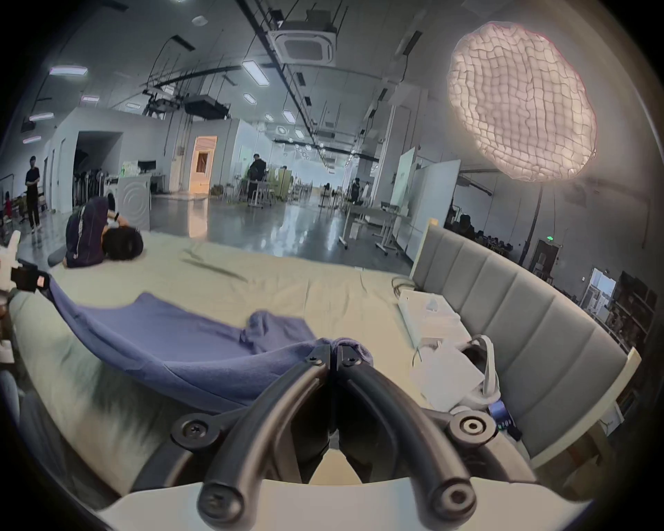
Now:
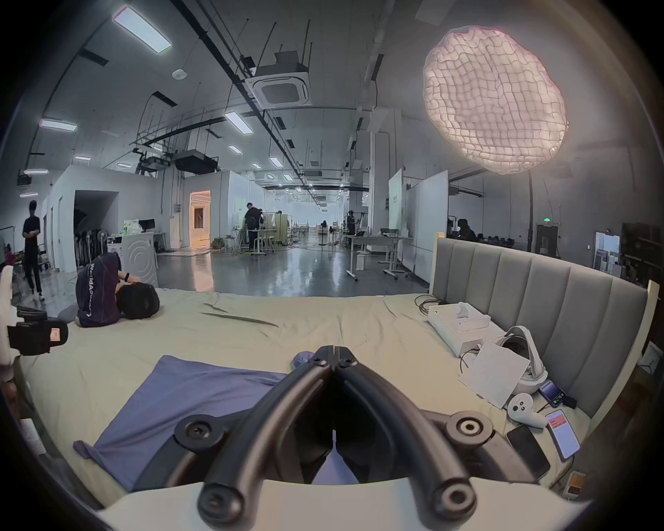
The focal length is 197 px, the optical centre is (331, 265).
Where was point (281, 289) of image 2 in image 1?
[273, 245]
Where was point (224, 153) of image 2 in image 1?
[237, 101]
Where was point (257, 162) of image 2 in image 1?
[270, 114]
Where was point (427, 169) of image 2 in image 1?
[443, 155]
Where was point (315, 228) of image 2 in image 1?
[318, 189]
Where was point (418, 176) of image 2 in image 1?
[431, 158]
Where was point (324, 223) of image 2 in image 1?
[327, 185]
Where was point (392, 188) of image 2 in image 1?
[401, 164]
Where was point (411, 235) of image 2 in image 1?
[410, 215]
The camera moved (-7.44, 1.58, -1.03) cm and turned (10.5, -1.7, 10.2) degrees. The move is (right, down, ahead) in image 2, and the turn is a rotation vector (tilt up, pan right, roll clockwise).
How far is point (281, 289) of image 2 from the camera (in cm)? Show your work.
Same point in image 1: (273, 245)
Lens distortion: small
Corrected for the turn = (273, 245) rotated by (-10.5, 1.7, -10.2) degrees = (280, 291)
Disparity in y = 291 - 289 = 2 px, too small to triangulate
Depth by eye ≈ 277.0 cm
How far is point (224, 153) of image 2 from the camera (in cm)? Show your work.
Same point in image 1: (237, 101)
Lens distortion: too large to triangulate
Depth by eye ≈ 599.5 cm
